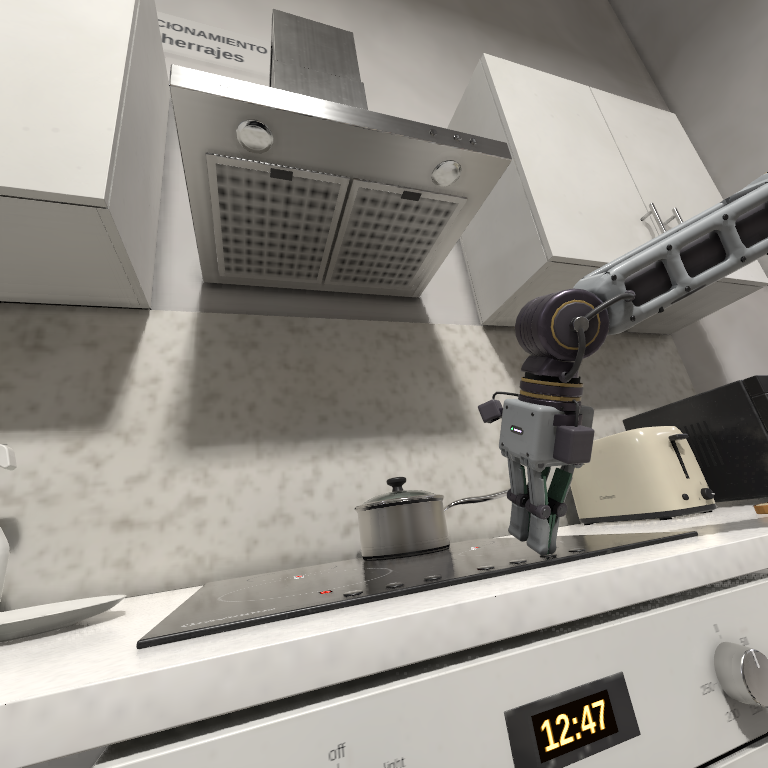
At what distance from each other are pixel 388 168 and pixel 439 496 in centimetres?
63.1

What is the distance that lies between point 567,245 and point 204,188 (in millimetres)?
825

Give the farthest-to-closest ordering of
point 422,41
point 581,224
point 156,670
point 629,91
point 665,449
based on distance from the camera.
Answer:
point 629,91 → point 422,41 → point 581,224 → point 665,449 → point 156,670

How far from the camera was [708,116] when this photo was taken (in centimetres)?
212.9

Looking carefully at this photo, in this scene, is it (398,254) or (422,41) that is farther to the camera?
(422,41)

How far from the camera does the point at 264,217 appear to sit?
31.74 inches

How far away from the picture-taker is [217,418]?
2.868 ft

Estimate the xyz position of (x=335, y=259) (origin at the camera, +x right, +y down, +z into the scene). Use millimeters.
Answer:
(-120, -307, 958)

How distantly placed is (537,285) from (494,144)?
0.398 m

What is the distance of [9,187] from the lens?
589 millimetres

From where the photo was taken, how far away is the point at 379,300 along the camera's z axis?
3.751ft

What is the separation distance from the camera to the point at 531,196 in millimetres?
998

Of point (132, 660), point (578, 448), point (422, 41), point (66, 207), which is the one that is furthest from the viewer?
point (422, 41)

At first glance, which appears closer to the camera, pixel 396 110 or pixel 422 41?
pixel 396 110

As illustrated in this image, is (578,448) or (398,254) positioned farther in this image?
(398,254)

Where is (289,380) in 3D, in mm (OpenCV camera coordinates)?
(-233, -9, 959)

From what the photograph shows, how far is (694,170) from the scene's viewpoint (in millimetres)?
1341

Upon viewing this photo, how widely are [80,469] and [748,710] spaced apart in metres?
1.004

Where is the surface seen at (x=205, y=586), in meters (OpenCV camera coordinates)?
(-0.297, 0.337, 0.647)

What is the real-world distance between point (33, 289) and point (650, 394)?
174.5 cm

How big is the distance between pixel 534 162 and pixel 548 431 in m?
0.957

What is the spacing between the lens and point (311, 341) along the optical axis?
1018 millimetres

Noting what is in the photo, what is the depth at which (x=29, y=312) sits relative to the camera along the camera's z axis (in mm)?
837
